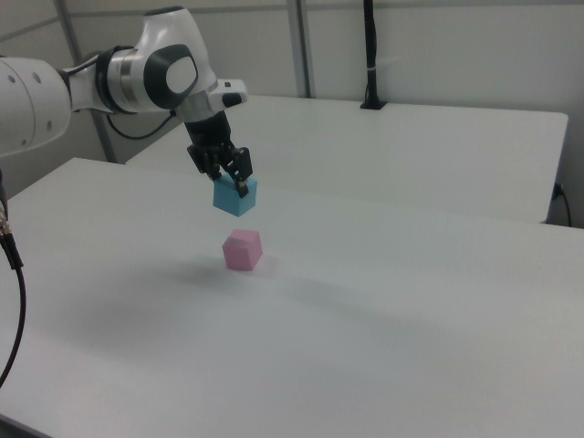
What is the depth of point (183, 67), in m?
0.852
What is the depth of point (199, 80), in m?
0.917
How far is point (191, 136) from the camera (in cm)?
98.8
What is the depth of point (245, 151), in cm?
99.3
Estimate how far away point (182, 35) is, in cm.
87.1
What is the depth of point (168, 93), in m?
0.835
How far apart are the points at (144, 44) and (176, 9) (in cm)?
8.2
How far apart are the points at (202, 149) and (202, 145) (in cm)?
5.2
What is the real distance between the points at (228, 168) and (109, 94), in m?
0.253
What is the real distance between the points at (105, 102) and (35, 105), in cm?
24.9
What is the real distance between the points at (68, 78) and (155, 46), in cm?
13.6
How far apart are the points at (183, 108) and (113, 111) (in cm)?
11.4
